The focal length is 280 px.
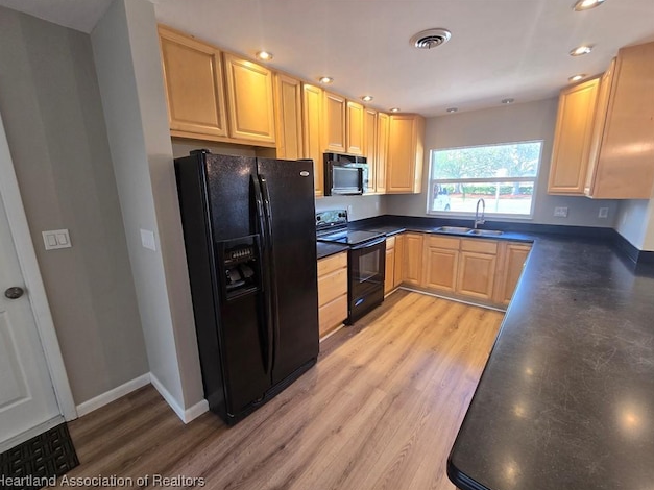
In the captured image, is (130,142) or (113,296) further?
(113,296)

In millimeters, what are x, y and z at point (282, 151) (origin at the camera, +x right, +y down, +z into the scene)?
(-369, -768, 2293)

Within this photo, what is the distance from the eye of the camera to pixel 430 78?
238 centimetres

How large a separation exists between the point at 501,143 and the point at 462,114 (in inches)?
23.7

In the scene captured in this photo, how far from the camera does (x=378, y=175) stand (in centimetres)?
353

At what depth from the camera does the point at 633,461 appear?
1.89ft

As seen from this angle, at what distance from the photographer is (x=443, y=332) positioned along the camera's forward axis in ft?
9.21

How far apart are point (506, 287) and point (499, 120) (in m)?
1.96

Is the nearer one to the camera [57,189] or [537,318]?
[537,318]

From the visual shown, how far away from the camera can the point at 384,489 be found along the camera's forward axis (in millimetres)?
1376

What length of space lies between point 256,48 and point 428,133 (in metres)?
2.73

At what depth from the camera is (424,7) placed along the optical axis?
1.44 m

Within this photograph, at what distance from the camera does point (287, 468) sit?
1.48m

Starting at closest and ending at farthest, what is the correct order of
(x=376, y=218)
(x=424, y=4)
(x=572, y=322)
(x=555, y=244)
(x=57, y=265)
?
(x=572, y=322)
(x=424, y=4)
(x=57, y=265)
(x=555, y=244)
(x=376, y=218)

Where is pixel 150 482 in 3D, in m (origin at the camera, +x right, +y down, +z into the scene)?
(-0.90, 1.22, 1.42)

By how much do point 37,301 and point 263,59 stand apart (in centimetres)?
209

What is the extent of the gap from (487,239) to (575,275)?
134 cm

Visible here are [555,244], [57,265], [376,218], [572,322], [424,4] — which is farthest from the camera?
[376,218]

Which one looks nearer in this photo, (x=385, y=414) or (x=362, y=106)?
(x=385, y=414)

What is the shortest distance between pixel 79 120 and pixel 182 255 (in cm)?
101

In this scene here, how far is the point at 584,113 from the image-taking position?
8.29 ft

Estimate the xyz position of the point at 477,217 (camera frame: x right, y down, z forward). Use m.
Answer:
(1.93, -0.36, 3.60)

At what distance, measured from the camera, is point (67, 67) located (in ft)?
5.20
